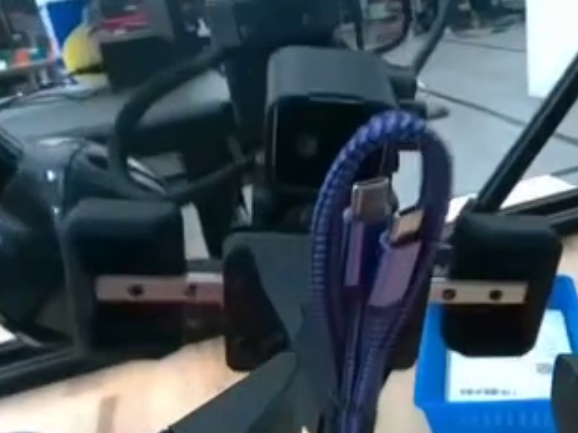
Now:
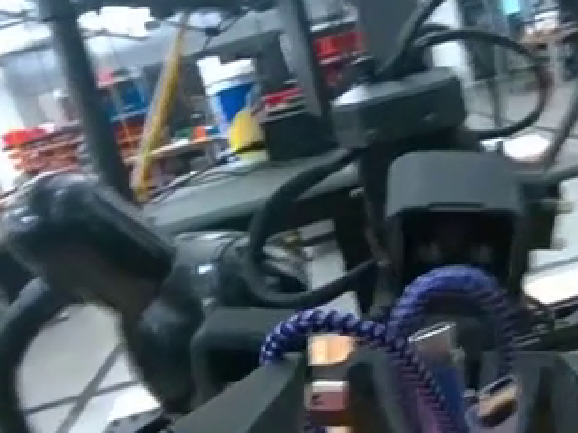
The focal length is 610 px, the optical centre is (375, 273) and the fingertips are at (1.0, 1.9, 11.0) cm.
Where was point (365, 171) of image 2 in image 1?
[231, 74]
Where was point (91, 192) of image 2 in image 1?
out of view
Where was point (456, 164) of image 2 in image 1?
[334, 58]
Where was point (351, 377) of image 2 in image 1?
[228, 266]
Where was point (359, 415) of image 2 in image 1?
[233, 303]
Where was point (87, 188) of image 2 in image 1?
out of view
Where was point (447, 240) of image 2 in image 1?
[324, 135]
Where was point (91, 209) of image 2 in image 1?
out of view
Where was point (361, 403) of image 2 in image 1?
[238, 289]
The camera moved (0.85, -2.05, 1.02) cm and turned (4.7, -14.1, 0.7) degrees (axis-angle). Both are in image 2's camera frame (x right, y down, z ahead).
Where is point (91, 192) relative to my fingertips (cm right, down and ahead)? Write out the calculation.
Match in image 1: out of view, so can't triangulate
Depth by eye ≈ 31.6 cm
Right of the camera = (x - centre x) * depth / focal length = (91 - 375) * 31.6 / 610 = -14.7 cm
Down from the camera = (y - centre y) * depth / focal length = (192 - 273) * 31.6 / 610 = -4.2 cm
From the fingertips = (right, down, depth) - fingertips = (-14.7, -4.2, 31.6) - (1.0, 1.9, 11.0) = (-15.7, -6.1, 20.6) cm
Between the fingers? no
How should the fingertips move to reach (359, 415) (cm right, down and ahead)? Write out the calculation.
Match in image 1: (233, 303)
Lens distortion: small
Without the rotation = (233, 303) rotated by (-4.7, 14.1, -0.7) degrees = (386, 353)
Shift in y = 353 - 415 = -62 px
Pixels from centre = 353 - 273 = 80 px
Depth = (focal length * move down - pixels from centre * move ahead) / shift = (610 * (-2.05) - 80 * 1.02) / (-62) = (-1250.5 - 81.6) / (-62) = -1332.1 / (-62) = 21.5 cm
Right of the camera = (x - centre x) * depth / focal length = (359 - 375) * 21.5 / 610 = -0.6 cm
Down from the camera = (y - centre y) * depth / focal length = (415 - 273) * 21.5 / 610 = 5.0 cm
From the fingertips = (right, down, depth) - fingertips = (-0.6, 5.0, 21.5) - (1.0, 1.9, 11.0) = (-1.6, 3.1, 10.5) cm
Between the fingers? no
